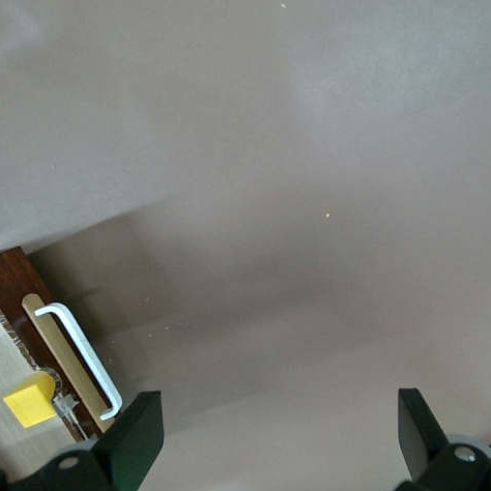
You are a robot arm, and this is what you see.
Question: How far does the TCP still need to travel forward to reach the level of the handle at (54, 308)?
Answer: 315 mm.

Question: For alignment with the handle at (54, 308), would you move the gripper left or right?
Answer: Left.

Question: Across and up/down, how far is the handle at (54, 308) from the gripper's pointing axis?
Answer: Left 291 mm / down 46 mm.

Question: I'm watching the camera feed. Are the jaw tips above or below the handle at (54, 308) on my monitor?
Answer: Below.

